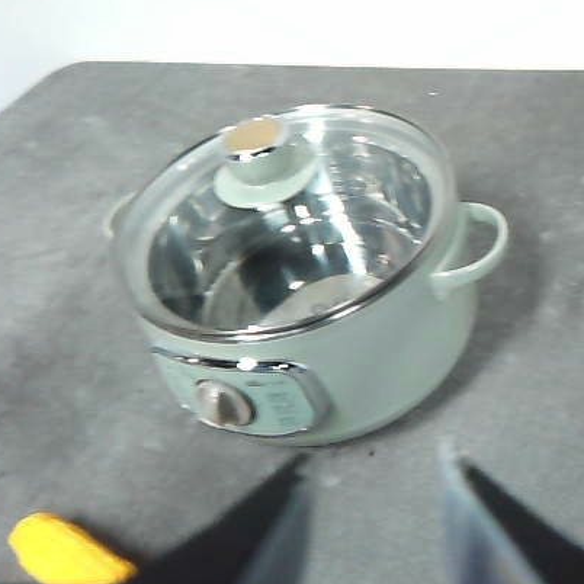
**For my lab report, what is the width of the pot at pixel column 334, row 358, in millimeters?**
~244 millimeters

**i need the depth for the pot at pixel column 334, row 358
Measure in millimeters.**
~389 millimeters

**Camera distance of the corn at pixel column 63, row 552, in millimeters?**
~431 millimeters

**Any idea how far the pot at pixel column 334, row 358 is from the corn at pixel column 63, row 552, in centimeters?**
~22.6 centimeters

